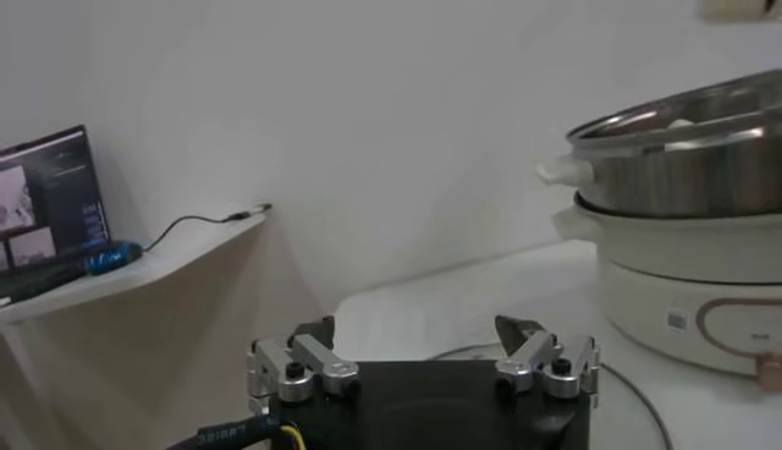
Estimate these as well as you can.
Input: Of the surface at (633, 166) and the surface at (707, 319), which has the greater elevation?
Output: the surface at (633, 166)
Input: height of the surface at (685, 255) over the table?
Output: 113mm
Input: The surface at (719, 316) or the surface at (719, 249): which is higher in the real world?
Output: the surface at (719, 249)
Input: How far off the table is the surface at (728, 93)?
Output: 207mm
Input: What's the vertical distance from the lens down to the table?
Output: 274mm
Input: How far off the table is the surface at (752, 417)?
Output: 0mm
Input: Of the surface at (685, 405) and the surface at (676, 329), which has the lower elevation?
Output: the surface at (685, 405)
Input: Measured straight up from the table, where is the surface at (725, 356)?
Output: 26mm
